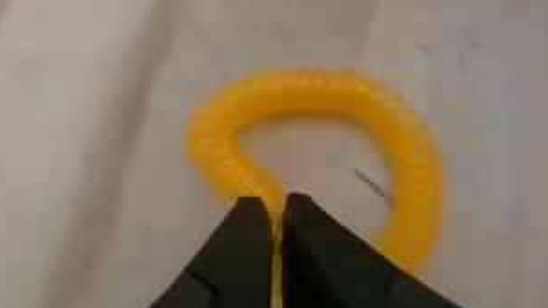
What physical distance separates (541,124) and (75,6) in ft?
0.39

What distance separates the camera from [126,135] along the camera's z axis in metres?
0.14

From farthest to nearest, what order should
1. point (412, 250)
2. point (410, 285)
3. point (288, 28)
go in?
1. point (288, 28)
2. point (412, 250)
3. point (410, 285)

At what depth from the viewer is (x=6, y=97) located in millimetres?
146

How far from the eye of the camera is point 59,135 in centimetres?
14.1

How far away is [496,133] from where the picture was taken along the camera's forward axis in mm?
134

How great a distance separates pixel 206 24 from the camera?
0.485 ft

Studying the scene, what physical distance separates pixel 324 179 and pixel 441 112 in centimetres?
3.0

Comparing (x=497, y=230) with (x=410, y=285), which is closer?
(x=410, y=285)

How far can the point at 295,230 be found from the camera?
0.293 feet

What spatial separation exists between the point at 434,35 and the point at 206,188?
0.212 feet

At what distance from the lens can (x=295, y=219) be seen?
94 millimetres

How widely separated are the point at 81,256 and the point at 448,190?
8.3 centimetres

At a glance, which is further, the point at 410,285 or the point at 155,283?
the point at 155,283

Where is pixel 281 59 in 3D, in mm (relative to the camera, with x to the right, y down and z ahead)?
(1, -23, 143)

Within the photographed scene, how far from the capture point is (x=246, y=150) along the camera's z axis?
0.14 meters

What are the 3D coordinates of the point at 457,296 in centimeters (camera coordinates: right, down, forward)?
(3.7, 2.8, 12.5)

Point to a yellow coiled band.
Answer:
[319,144]
